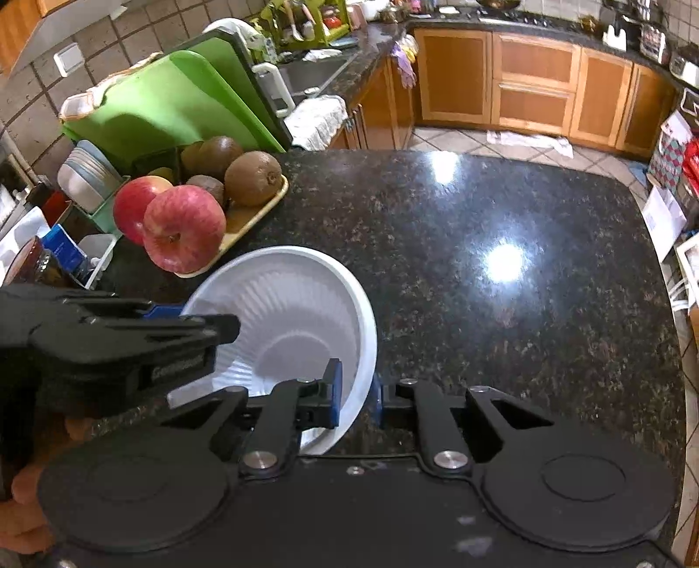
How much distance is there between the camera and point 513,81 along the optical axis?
5.306ft

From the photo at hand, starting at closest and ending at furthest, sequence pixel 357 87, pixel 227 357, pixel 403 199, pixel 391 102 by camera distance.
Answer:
pixel 227 357
pixel 403 199
pixel 357 87
pixel 391 102

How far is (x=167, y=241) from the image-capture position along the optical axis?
0.233m

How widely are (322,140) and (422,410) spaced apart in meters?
0.772

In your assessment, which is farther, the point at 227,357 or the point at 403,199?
the point at 403,199

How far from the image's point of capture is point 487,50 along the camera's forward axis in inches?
59.03

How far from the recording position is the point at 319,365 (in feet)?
0.602

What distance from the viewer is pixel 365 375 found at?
0.421ft

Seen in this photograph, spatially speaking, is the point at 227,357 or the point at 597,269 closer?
the point at 227,357

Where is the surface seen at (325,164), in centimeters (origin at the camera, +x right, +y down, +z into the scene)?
(-3.6, -13.9, 34.7)

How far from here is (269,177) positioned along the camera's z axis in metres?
0.295

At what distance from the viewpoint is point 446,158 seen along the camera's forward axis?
1.044 feet

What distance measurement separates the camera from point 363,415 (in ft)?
0.623

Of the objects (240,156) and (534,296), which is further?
(240,156)

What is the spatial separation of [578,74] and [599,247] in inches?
82.90

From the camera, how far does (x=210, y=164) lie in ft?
1.048

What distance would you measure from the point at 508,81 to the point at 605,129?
793 millimetres

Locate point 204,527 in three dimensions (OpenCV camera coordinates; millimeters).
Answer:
(-24, 37, 36)

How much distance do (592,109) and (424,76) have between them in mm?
1185

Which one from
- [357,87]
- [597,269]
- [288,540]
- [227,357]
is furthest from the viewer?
[357,87]

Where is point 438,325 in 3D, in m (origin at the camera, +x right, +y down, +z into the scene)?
(0.054, 0.025, 0.215)

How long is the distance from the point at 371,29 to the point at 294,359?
6.378 ft

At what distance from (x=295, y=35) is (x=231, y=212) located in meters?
1.445
